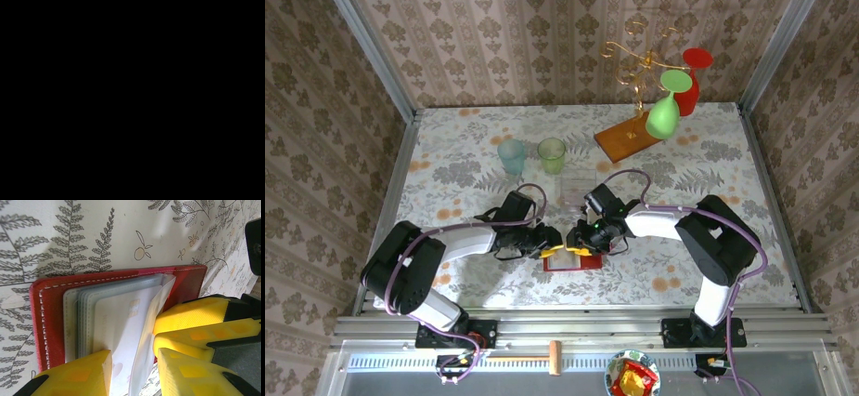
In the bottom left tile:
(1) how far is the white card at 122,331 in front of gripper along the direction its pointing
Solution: 0.009 m.
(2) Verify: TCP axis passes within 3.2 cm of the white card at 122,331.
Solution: Yep.
